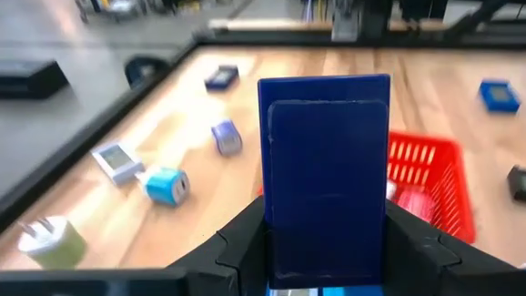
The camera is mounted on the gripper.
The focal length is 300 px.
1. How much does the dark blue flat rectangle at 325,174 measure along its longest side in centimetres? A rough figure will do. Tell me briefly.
I'd guess 6 cm.
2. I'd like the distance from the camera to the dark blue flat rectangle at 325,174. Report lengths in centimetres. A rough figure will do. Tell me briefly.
I'd estimate 8 cm.
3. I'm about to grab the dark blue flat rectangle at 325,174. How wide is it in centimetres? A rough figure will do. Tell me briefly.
Best guess: 3 cm.
